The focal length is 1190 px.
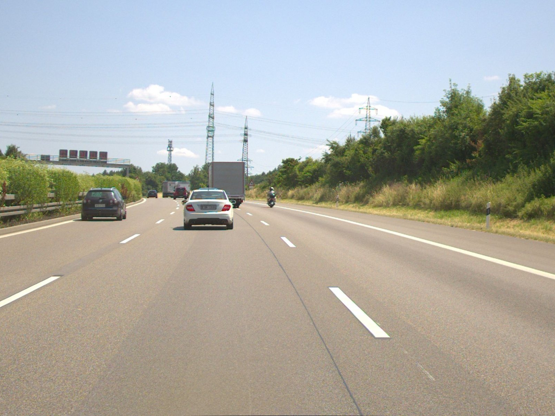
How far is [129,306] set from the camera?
591 inches

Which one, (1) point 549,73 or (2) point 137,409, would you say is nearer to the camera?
(2) point 137,409

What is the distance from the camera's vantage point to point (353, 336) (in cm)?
1203

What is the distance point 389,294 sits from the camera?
16996mm

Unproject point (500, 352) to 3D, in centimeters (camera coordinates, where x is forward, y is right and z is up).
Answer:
(1111, 208, -134)

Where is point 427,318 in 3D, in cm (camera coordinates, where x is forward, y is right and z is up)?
(1383, 175, -127)

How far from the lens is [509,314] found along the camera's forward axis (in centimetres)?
1438

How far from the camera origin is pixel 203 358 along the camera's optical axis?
10461mm

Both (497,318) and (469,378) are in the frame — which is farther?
(497,318)

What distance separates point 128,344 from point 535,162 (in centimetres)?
5156

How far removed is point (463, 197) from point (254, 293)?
1938 inches

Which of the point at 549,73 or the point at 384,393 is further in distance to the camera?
the point at 549,73

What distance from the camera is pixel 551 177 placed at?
5234 cm

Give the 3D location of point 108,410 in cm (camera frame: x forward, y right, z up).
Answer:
(812, -116, -137)

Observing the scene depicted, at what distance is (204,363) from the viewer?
33.5ft

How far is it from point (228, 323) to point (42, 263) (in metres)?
10.6

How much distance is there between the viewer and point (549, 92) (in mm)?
63608

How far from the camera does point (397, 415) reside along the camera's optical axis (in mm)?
7992

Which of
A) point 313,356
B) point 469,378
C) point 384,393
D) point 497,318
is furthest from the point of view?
point 497,318

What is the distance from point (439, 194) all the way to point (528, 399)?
64.9 metres

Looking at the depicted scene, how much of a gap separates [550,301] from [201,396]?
8.61 m

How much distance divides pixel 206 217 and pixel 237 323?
27.2 metres

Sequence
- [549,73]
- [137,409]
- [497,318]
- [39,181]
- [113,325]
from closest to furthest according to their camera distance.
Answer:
1. [137,409]
2. [113,325]
3. [497,318]
4. [39,181]
5. [549,73]
